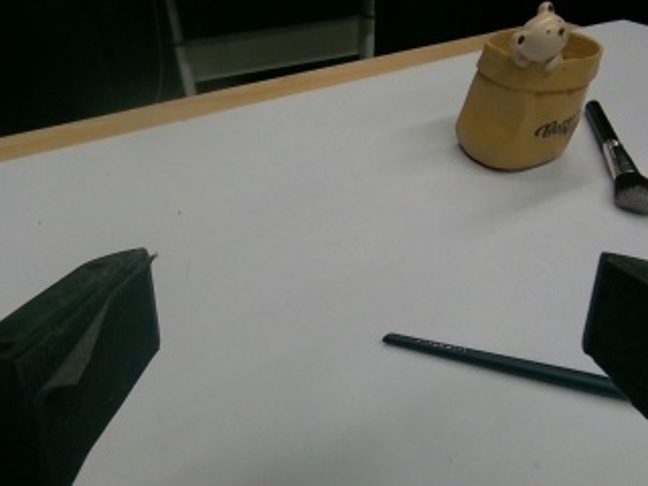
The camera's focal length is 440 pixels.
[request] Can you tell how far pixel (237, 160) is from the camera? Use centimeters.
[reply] 33.8 cm, roughly.
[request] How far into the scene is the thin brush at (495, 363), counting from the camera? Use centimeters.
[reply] Somewhere near 19.6 cm.
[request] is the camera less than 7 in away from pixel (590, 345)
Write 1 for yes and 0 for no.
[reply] 1
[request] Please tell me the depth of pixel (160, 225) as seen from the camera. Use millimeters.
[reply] It's 280 mm away.
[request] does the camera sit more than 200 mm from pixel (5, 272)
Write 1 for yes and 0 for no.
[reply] 1
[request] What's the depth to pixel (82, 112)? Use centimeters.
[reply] Depth: 153.9 cm.
